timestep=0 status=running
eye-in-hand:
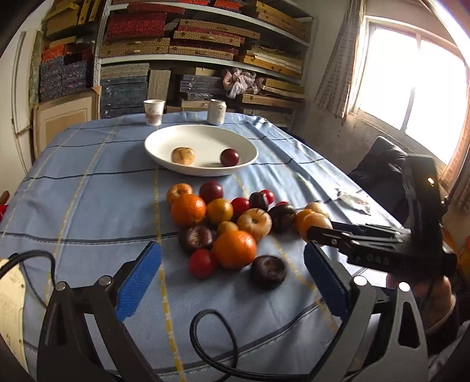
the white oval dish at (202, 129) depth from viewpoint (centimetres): 48.4
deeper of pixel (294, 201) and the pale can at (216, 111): pale can at (216, 111)
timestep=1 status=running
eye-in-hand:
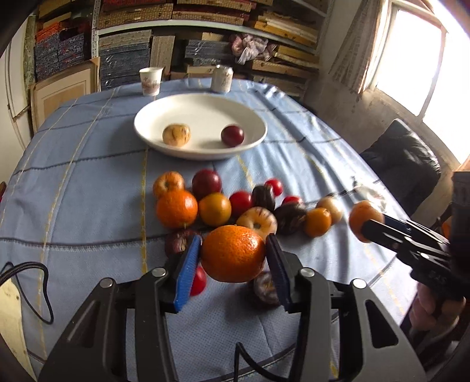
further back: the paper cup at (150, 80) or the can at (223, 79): can
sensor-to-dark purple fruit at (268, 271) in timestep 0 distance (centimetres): 17.6
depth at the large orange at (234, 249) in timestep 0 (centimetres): 17.7
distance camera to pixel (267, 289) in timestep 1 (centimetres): 14.5
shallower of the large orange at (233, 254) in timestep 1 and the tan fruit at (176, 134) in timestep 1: large orange
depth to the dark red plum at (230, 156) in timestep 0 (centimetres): 34.9
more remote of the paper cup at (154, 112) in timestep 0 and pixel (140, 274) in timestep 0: paper cup at (154, 112) in timestep 0
